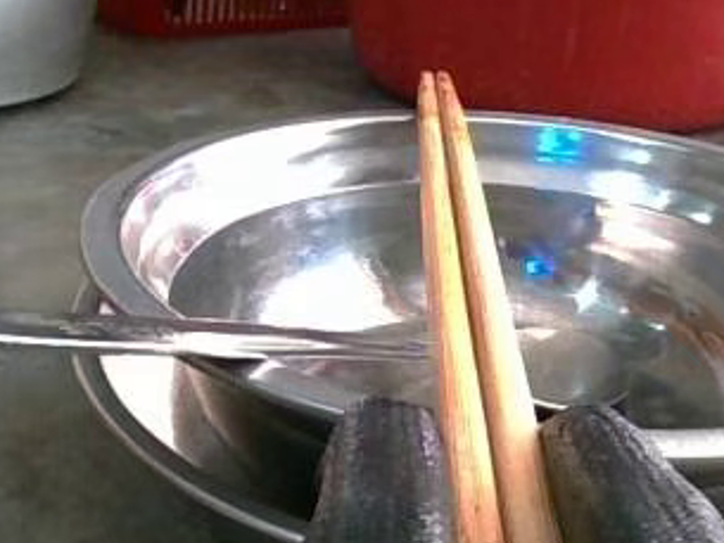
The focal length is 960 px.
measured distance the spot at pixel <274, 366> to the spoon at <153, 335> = 1.8 centimetres.
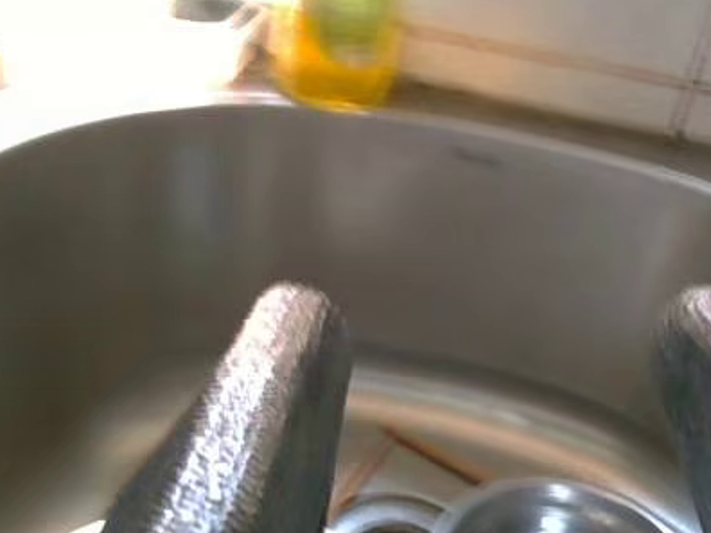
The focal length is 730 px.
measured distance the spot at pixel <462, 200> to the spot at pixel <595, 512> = 19.6 centimetres.
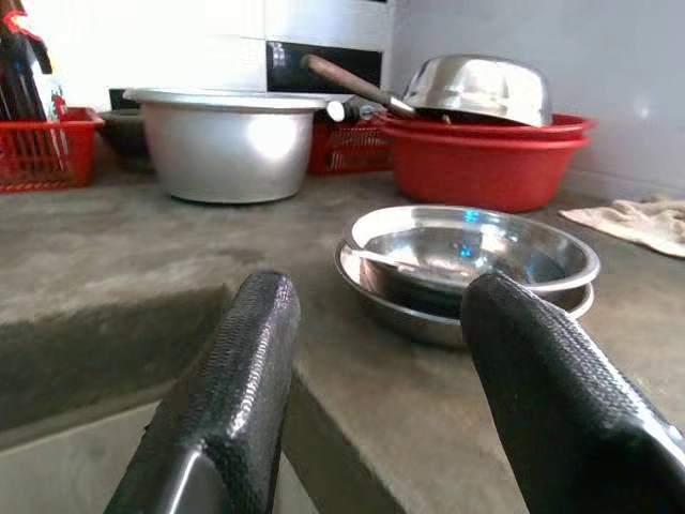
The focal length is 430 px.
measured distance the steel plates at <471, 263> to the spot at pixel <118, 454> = 30.6 centimetres.
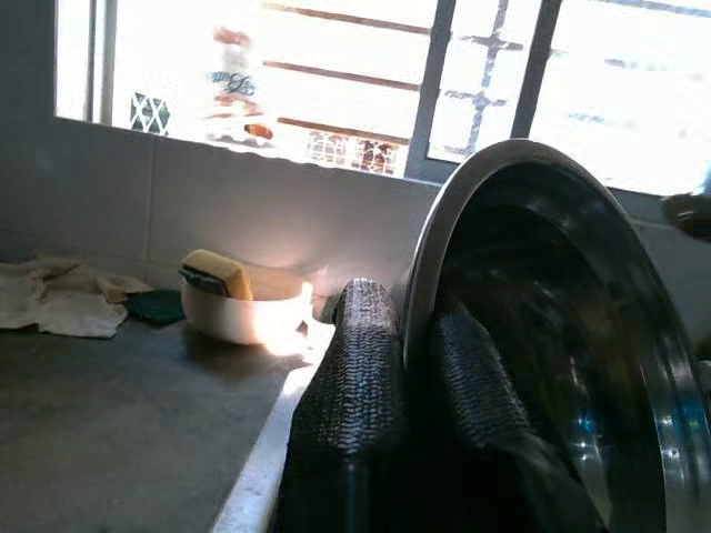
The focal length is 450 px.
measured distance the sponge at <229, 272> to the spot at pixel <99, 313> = 15.9 centimetres.
